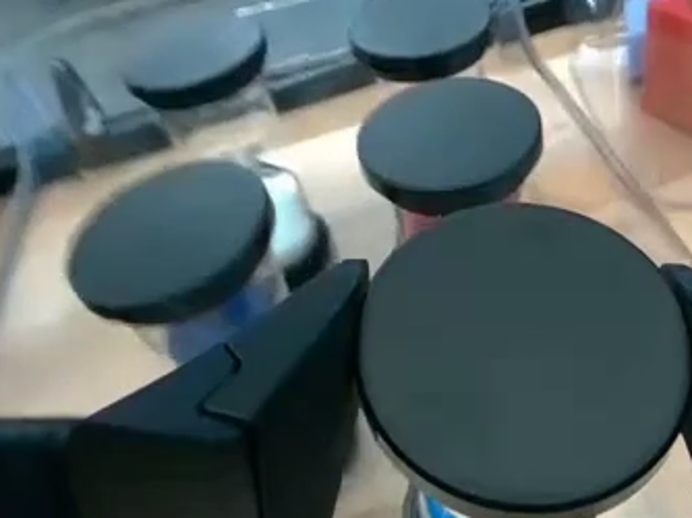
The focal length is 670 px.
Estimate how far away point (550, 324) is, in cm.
9.0
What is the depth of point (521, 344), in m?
0.09
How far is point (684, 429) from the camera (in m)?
0.09
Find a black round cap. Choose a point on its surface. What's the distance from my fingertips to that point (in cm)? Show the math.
Where the fingertips would meet: pixel (509, 292), depth ≈ 11.0 cm
Black round cap: pixel (521, 338), depth ≈ 8.9 cm
Forward = object depth - fingertip depth = 8.9 - 11.0 = -2.1 cm
Right of the fingertips ≈ 0.0 cm
Down from the fingertips ≈ 0.3 cm
Straight-line distance = sqrt(forward^2 + right^2 + down^2) = sqrt((-2.1)^2 + 0.0^2 + 0.3^2) = 2.1 cm
